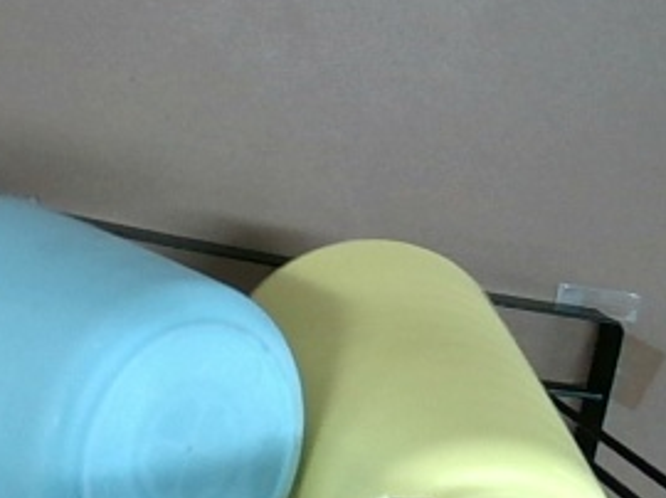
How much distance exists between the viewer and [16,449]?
16.0 cm

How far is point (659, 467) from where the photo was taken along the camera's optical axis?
0.38 m

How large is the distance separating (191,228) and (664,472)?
201 millimetres

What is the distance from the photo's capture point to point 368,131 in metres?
0.33

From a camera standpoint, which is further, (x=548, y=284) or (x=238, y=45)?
(x=548, y=284)

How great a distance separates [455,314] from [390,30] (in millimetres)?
134

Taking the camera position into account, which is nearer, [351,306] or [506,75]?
[351,306]

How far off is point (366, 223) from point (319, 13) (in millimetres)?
73

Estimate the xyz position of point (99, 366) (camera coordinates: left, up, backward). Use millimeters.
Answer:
(39, -20, -160)

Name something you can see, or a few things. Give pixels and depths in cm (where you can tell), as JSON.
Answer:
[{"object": "light blue cup", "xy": [67, 400], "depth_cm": 15.8}, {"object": "yellow cup", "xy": [435, 459], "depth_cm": 17.6}, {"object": "black wire rack", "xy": [600, 353]}]

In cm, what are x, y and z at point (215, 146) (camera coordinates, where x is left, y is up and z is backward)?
(3.9, 3.4, -31.4)

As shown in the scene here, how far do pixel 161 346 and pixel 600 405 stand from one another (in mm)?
241

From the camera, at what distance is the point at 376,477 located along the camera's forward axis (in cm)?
17.8

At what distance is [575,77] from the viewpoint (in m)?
0.34

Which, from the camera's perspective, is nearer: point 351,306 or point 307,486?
point 307,486

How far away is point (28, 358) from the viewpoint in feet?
0.54

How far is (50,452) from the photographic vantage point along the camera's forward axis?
15.7cm

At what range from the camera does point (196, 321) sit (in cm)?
16.9
